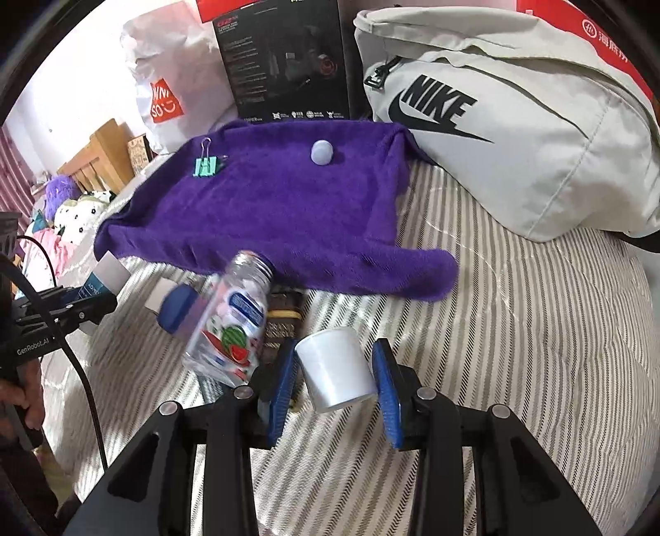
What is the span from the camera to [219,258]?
17.4 centimetres

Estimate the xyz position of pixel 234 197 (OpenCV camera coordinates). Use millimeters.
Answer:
(-109, -90, 249)

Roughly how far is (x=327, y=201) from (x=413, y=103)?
145mm

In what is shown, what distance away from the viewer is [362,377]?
0.09m

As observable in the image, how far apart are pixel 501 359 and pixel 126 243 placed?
1.210ft

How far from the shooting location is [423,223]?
20.4cm

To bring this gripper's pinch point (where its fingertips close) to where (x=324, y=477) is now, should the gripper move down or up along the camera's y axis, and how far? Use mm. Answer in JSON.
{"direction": "down", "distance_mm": 71}

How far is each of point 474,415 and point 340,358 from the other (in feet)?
0.18

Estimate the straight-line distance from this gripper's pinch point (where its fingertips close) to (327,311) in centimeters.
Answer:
4.2

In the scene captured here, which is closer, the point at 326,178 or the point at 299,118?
the point at 326,178

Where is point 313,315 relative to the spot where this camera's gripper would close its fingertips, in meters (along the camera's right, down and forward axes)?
(-0.016, -0.014, 0.038)

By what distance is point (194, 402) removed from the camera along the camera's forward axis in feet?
0.45

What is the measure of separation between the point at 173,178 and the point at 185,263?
0.20 metres

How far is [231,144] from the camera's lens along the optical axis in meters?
0.31

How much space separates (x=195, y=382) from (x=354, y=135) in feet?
0.95

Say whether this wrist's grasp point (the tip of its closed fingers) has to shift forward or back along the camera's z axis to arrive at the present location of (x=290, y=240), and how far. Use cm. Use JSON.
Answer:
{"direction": "forward", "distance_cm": 7.2}

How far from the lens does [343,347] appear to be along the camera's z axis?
100mm

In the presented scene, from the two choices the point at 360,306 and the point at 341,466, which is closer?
the point at 341,466

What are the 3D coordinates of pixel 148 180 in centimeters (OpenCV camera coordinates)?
(-26.4, -14.1, 26.6)

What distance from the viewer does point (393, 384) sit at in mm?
81

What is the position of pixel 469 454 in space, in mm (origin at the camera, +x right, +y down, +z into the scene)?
(78, 101, 106)

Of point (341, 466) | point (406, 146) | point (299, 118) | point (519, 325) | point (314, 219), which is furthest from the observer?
point (299, 118)

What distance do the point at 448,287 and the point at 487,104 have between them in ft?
0.51

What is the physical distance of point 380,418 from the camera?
12.6 cm

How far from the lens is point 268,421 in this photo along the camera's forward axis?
66 millimetres

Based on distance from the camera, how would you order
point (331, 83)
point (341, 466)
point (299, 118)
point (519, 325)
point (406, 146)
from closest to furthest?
point (341, 466), point (519, 325), point (406, 146), point (331, 83), point (299, 118)

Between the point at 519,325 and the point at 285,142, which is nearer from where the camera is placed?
the point at 519,325
